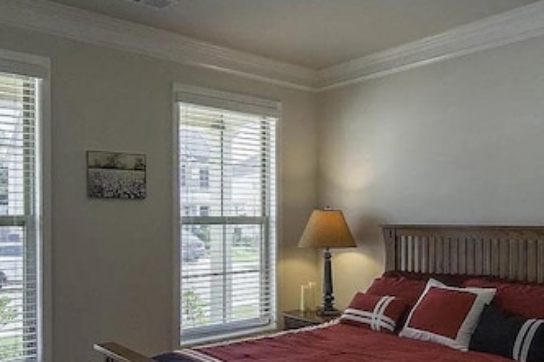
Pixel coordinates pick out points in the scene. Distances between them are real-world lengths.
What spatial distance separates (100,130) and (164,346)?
1.47m

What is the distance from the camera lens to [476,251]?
136 inches

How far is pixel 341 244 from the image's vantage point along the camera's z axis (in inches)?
157

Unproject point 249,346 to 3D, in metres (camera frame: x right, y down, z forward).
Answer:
(-0.11, 0.85, 2.80)

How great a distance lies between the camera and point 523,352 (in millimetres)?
2524

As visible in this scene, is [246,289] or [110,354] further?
[246,289]

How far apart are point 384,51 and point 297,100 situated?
820 millimetres

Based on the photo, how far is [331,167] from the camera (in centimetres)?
454

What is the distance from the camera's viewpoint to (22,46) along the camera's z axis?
3.19 m

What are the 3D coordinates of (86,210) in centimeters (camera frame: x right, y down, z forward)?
(-112, 18, 335)

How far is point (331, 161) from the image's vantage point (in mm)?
4544

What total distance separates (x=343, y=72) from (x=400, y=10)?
1142 mm

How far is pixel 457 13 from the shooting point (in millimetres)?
3387

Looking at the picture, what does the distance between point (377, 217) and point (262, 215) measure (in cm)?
88

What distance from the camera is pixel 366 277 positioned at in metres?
4.20

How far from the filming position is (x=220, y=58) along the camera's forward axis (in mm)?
4031

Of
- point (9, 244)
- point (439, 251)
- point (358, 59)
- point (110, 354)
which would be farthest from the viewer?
point (358, 59)

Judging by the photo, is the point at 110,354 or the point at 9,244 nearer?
the point at 110,354

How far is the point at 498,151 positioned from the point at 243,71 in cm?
188

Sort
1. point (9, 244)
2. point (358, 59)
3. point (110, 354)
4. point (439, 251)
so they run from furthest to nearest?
point (358, 59) → point (439, 251) → point (9, 244) → point (110, 354)

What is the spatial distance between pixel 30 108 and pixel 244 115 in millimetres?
1556

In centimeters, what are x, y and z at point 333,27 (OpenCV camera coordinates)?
(39, -96, 360)

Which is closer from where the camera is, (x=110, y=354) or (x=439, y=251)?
(x=110, y=354)
